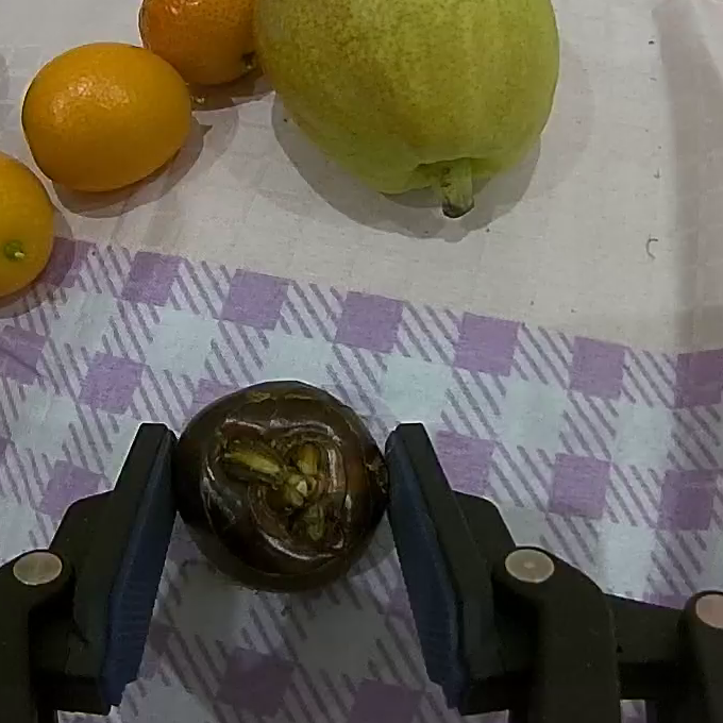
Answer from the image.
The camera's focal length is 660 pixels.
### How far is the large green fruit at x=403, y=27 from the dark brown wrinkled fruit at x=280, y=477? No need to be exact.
About 3 inches

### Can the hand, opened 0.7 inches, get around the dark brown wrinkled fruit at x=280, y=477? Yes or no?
No

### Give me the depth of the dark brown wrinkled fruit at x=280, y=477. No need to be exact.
About 4 inches

